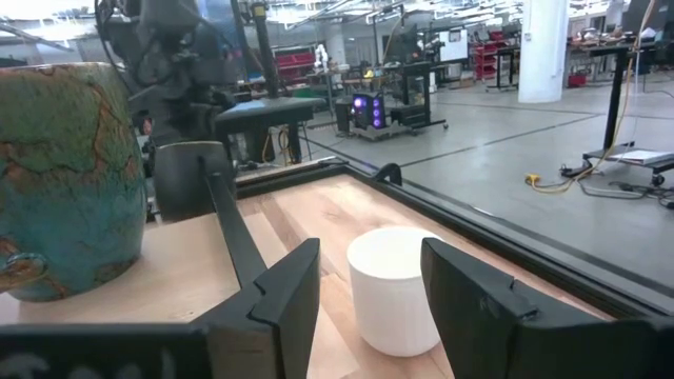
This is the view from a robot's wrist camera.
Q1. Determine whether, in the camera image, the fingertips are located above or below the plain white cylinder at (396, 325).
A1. above

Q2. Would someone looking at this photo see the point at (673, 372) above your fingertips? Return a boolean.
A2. false

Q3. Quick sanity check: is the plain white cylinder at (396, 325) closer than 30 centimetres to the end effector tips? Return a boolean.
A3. true

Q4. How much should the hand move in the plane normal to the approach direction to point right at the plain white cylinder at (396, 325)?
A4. right: 3.8 centimetres; down: 15.4 centimetres

